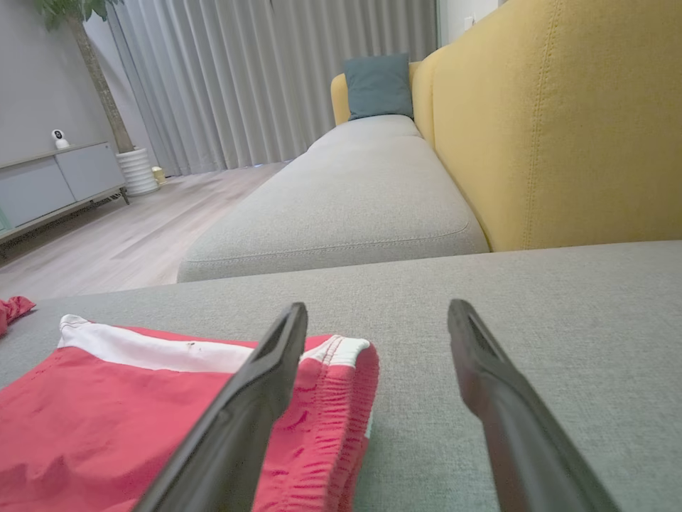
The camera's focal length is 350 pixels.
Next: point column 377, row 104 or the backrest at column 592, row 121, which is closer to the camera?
The backrest at column 592, row 121.

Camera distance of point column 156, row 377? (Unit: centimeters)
24.1 cm.

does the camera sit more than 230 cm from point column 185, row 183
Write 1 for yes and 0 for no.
1

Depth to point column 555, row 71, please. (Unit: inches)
15.9 in.

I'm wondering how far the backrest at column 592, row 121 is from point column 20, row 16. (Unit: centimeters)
377.9 cm.

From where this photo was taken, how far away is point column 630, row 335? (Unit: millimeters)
217 mm.

